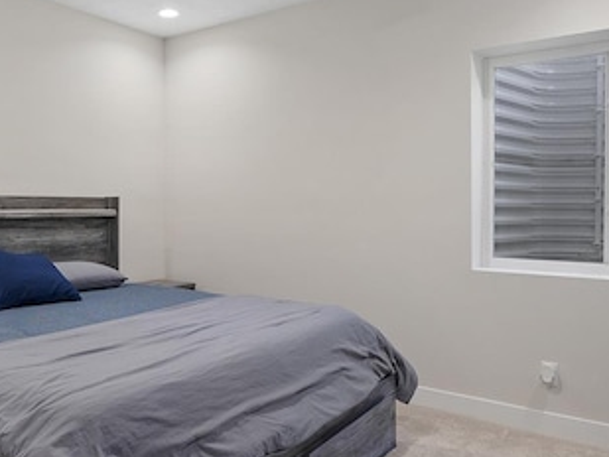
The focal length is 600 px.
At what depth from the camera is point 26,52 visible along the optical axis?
3685mm

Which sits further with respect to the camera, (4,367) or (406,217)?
(406,217)

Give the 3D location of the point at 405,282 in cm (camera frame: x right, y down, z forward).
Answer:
(59, 34, 394)

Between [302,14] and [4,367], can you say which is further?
[302,14]

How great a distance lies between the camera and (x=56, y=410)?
146cm

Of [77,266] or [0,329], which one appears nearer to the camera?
[0,329]

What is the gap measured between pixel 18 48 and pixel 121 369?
2.78 m

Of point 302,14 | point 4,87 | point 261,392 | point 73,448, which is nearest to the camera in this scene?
point 73,448

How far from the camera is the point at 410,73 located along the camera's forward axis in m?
3.89

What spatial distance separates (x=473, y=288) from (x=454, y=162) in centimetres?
75

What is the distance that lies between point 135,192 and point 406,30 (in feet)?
7.39

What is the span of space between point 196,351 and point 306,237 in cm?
223

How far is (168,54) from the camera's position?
15.9 ft

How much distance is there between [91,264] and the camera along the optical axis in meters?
3.75

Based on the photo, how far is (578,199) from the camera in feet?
12.4

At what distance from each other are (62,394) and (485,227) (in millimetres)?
2946

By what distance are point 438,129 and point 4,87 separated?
8.91ft

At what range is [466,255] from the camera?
3766 mm

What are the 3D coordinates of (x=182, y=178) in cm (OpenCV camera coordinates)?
(-101, -41, 477)

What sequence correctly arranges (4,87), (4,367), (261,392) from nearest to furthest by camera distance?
(4,367), (261,392), (4,87)

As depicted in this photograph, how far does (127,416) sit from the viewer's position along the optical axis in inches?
60.6

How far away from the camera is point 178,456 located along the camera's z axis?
1639 millimetres

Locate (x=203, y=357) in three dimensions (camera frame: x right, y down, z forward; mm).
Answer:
(-349, 443, 2006)
